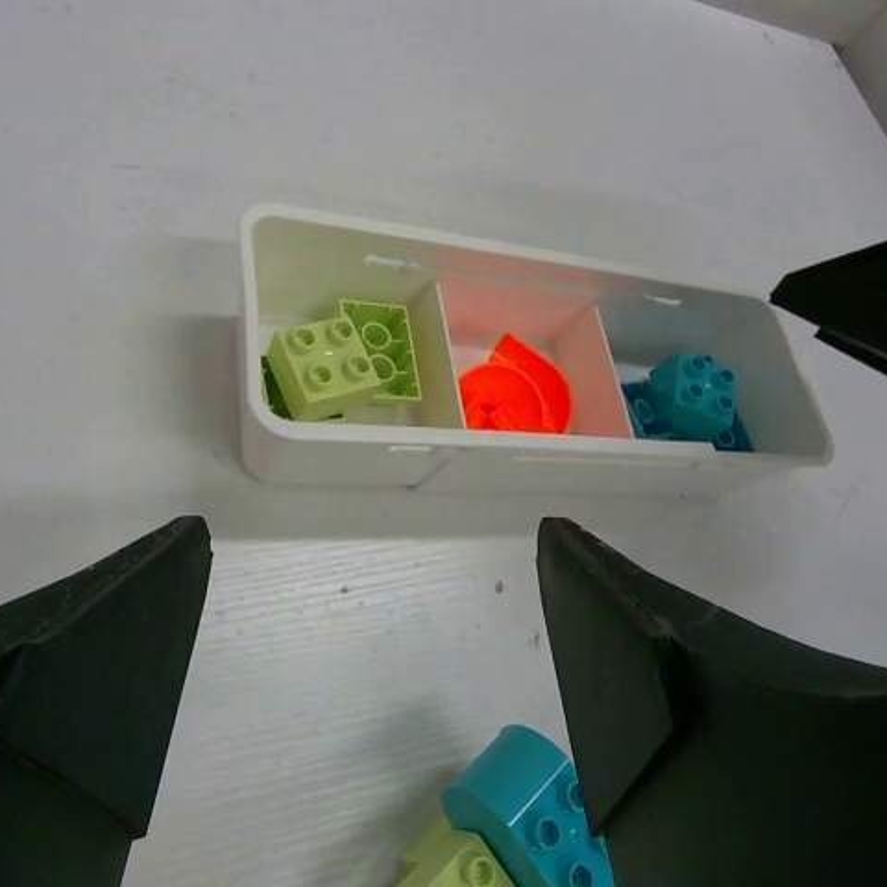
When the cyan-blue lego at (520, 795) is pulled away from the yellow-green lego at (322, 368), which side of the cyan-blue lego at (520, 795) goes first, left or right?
right
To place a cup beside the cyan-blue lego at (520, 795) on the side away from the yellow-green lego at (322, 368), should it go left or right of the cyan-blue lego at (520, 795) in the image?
right
